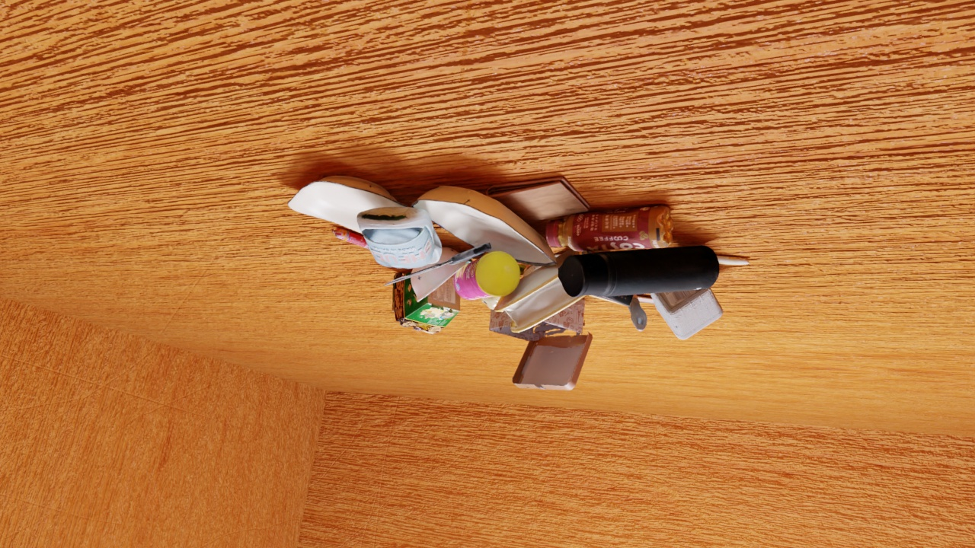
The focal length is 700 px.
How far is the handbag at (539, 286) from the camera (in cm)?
114.4
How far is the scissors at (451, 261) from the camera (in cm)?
106.9
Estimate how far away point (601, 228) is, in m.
0.961
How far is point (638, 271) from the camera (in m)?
0.995
